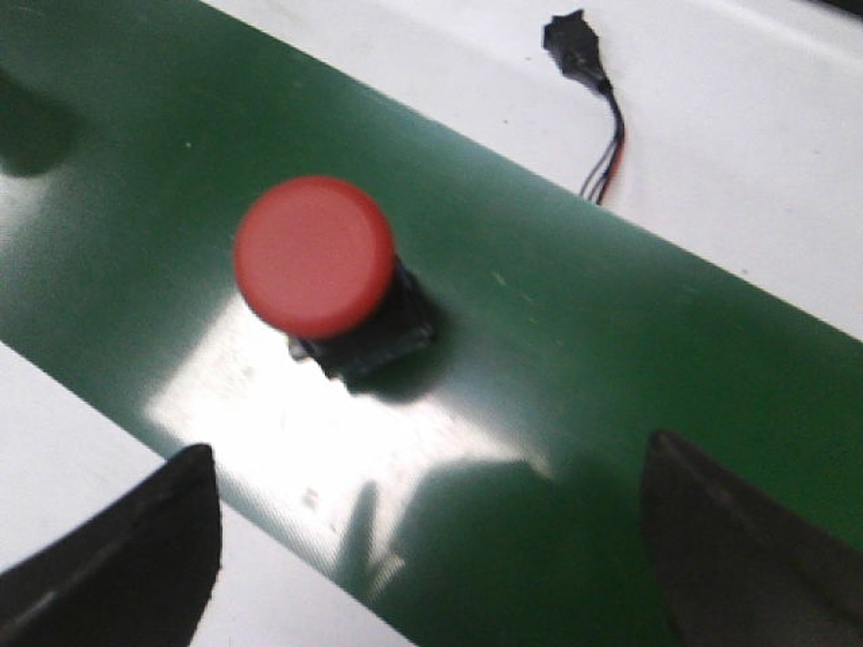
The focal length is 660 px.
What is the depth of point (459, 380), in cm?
21.7
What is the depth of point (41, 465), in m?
0.29
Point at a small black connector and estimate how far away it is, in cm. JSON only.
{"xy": [571, 41], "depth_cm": 31.4}
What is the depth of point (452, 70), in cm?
33.0
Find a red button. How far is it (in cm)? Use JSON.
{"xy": [313, 250], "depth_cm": 14.1}
